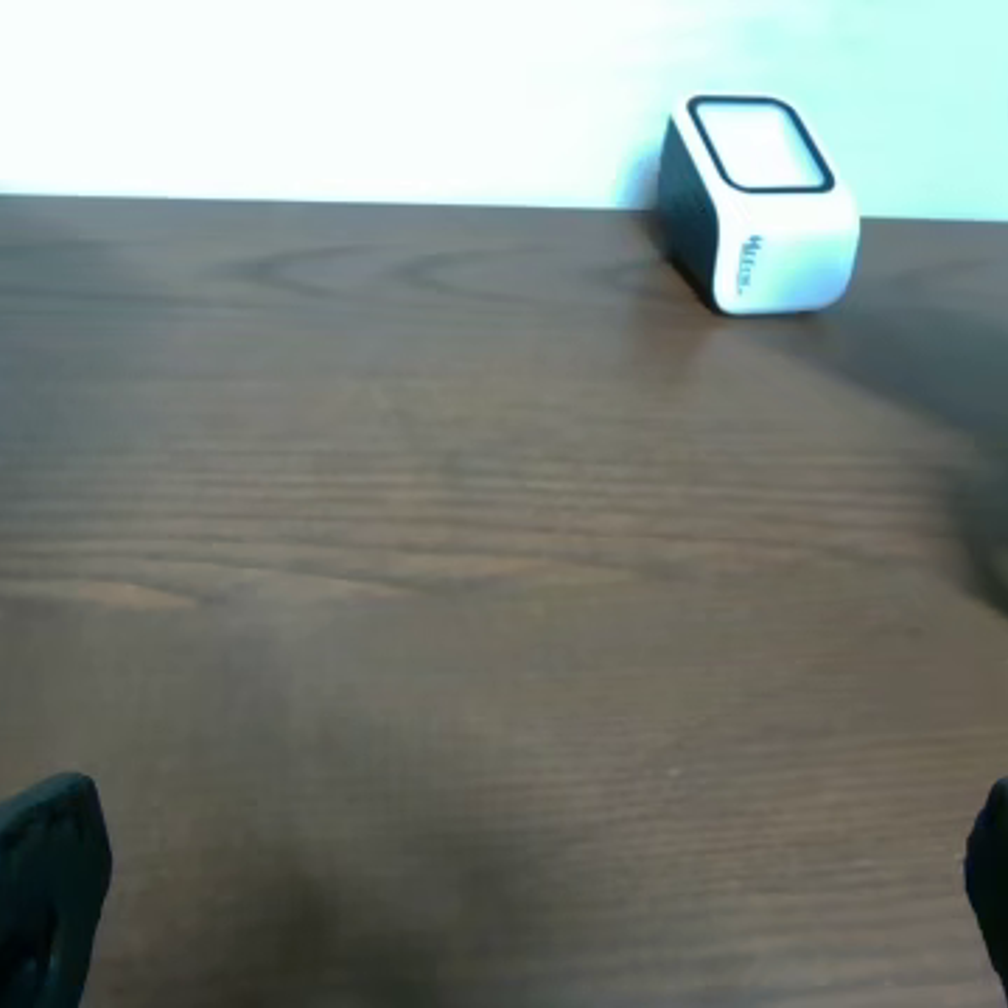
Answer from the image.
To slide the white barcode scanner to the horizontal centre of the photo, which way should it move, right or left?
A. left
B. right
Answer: A
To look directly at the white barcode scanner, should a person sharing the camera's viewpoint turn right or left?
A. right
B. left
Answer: A
